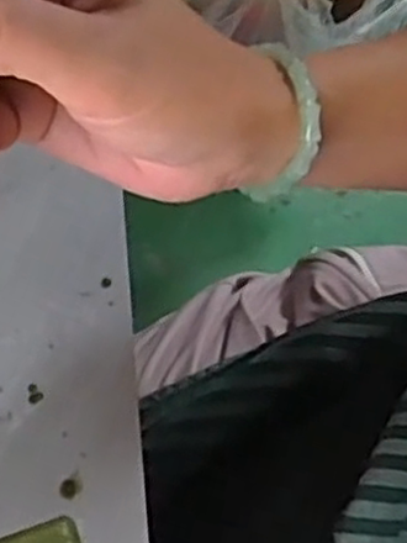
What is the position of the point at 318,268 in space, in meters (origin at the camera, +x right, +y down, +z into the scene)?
(0.069, -0.003, 0.531)

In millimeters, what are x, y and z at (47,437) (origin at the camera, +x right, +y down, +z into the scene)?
(-65, 68, 359)

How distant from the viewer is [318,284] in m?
0.522

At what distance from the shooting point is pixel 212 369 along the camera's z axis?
51.6 centimetres

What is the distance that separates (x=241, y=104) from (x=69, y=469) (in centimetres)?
18.2

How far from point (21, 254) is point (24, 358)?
4.7cm

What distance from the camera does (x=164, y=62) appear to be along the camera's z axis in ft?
0.738

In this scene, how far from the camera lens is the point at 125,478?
1.176ft

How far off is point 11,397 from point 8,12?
0.204m

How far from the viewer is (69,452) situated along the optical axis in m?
0.358

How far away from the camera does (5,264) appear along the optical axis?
0.379 metres

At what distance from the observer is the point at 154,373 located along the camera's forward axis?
1.762ft

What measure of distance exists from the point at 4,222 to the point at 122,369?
0.085 m

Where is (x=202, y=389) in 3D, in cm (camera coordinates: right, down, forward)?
(-0.2, 6.5, 49.8)

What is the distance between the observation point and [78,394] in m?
0.365

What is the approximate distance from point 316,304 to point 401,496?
0.141 m

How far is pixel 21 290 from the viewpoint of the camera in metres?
0.376
